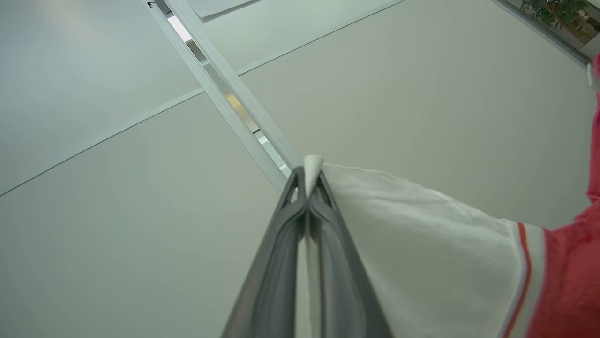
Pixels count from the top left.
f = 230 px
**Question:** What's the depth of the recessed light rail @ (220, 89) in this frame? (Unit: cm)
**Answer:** 59.6 centimetres

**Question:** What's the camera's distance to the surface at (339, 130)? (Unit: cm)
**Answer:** 54.6 centimetres

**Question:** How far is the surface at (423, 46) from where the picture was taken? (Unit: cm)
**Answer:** 67.1 centimetres

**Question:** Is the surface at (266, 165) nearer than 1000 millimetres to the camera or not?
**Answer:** Yes

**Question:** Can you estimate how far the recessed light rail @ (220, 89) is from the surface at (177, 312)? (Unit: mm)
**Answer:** 498 millimetres

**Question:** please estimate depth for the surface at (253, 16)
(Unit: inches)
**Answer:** 27.6 inches

